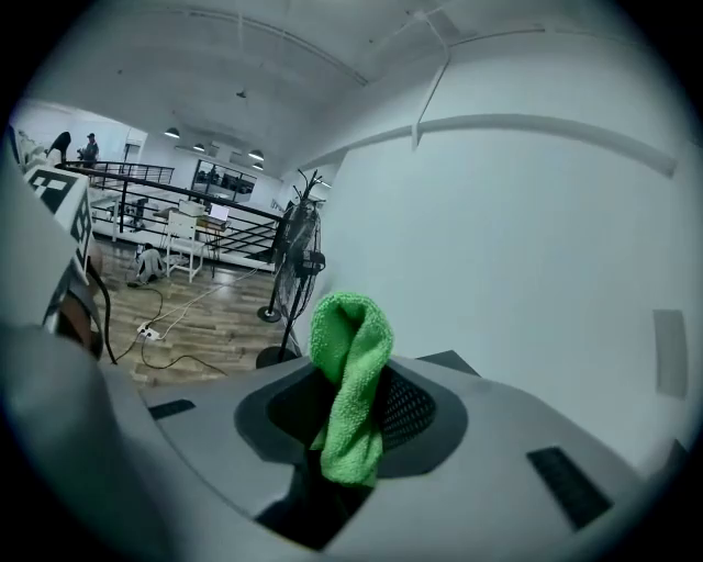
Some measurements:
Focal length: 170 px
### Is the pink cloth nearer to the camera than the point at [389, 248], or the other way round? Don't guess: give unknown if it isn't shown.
unknown

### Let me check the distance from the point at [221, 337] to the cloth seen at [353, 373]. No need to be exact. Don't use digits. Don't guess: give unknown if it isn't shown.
One hundred eighty-seven centimetres

